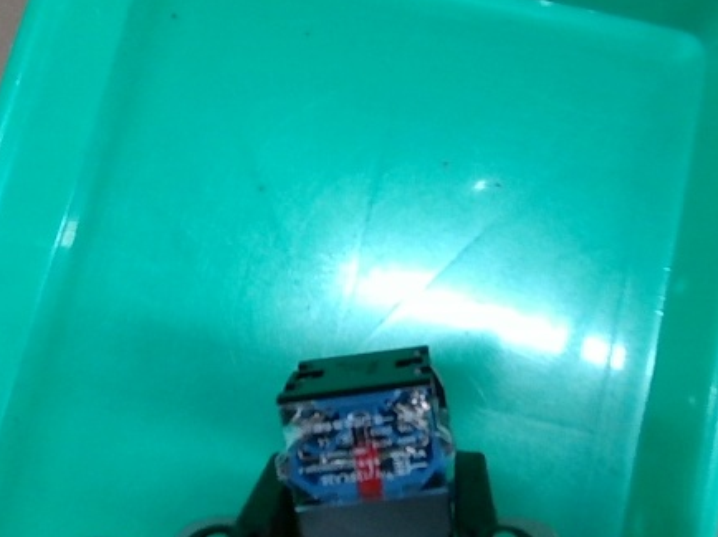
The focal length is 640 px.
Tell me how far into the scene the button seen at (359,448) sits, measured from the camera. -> Roughly 14 centimetres
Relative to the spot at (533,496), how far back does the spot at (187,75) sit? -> Roughly 3 centimetres
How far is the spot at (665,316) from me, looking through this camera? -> Roughly 21 centimetres
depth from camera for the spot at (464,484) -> Roughly 14 centimetres
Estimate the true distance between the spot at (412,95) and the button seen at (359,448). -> Roughly 14 centimetres
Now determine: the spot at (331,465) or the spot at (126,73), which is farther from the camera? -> The spot at (126,73)
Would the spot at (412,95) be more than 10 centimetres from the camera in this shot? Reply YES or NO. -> YES
